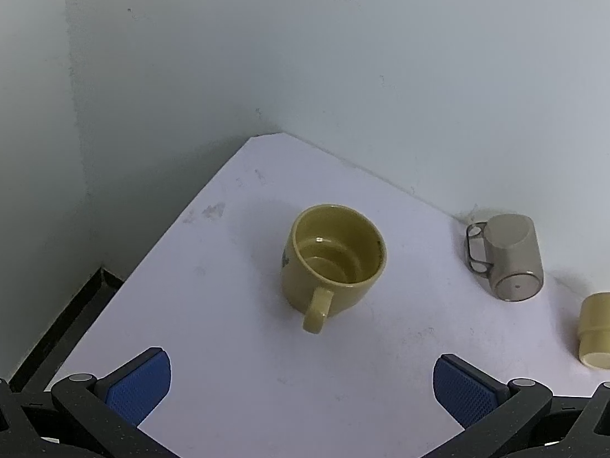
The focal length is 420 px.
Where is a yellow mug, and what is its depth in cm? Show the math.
Position in the image: (333, 255)
Edges: (283, 293), (372, 224)
Size in the image = √((372 - 283)² + (293 - 224)²) = 113 px
True size ≈ 10.2 cm
Depth = focal length · true size / size in the image = 420 · 10.2 / 113 = 37.9 cm
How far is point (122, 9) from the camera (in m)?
0.480
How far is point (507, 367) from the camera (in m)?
0.406
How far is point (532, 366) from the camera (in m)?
0.414
